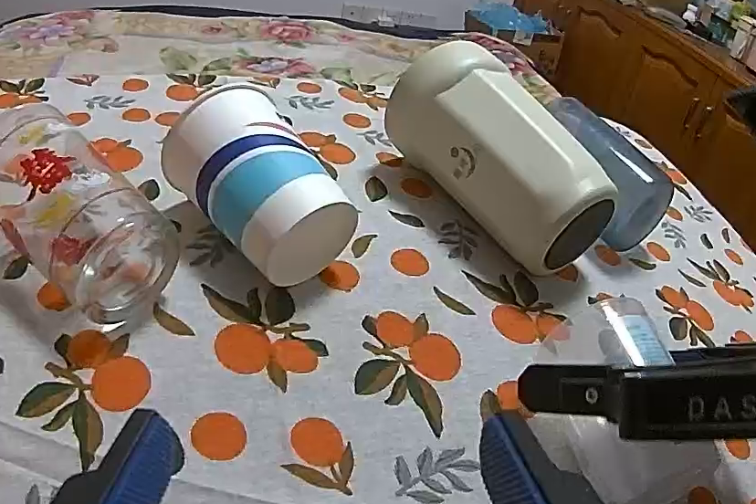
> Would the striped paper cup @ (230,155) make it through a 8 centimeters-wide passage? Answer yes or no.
Yes.
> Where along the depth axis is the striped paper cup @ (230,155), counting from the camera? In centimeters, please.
24.2 centimeters.
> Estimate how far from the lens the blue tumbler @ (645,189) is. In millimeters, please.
307 millimeters.
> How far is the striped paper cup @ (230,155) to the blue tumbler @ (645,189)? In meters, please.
0.249 meters.
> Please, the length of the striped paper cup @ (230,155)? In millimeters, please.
100 millimeters.
